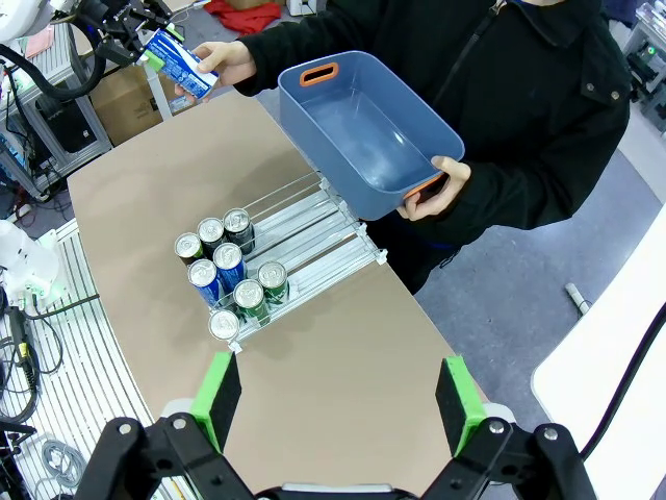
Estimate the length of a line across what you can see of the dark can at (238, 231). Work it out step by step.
Actual size ≈ 5.4 cm
Edges: (227, 236), (253, 226)
Apparent size = √((253 − 227)² + (236 − 226)²) = 28 px
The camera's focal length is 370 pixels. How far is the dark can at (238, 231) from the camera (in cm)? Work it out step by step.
Distance = focal length × actual size ÷ apparent size = 370 × 5.4 ÷ 28 = 71.4 cm
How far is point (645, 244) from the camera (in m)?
0.896
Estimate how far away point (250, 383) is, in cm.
69.5
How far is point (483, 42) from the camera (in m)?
0.507
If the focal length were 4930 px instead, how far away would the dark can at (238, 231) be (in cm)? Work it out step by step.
Distance = focal length × actual size ÷ apparent size = 4930 × 5.4 ÷ 28 = 950.8 cm
